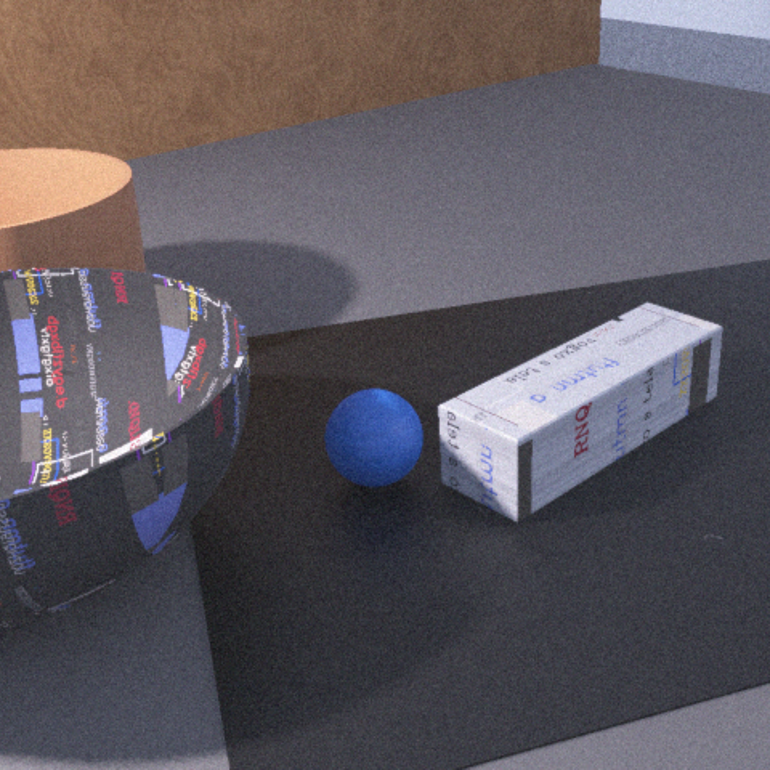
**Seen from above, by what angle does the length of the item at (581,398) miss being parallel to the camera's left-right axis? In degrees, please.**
41

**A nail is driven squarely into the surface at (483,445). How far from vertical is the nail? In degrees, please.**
90

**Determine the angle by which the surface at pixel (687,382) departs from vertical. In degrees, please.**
0

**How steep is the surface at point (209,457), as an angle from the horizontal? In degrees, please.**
79

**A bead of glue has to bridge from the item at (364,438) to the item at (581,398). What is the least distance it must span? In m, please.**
0.008

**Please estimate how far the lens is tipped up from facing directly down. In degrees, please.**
63

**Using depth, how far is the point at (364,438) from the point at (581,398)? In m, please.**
0.094

